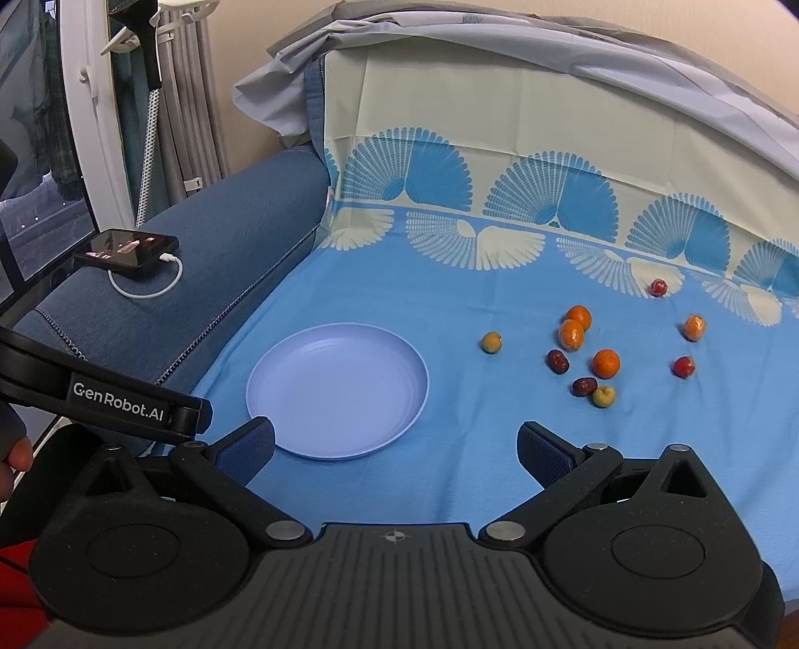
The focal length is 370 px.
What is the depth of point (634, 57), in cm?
44.3
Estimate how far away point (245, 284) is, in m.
0.510
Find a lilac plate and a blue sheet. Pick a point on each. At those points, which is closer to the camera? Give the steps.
Lilac plate: at (339, 391), depth ≈ 41.4 cm
Blue sheet: at (453, 467), depth ≈ 33.6 cm
Depths: 33.6 < 41.4
Closer: blue sheet
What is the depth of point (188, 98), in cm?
77.0
